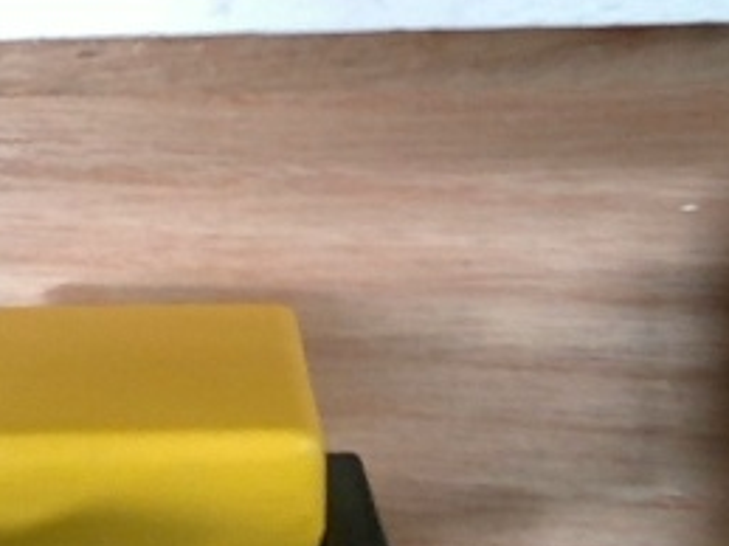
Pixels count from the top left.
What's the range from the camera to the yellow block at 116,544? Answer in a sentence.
The yellow block at 116,544 lies at roughly 129 millimetres from the camera.
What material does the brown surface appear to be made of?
The brown surface appears to be made of wood.
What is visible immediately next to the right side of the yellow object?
A black object is next to the right side of the yellow object.
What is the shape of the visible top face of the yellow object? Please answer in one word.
Rectangular
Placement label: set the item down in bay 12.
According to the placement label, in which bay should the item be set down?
The item should be set down in bay 12.
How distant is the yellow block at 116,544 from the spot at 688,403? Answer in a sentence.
Measured in 3D, the distance from the spot at 688,403 to the yellow block at 116,544 is 102 millimetres.
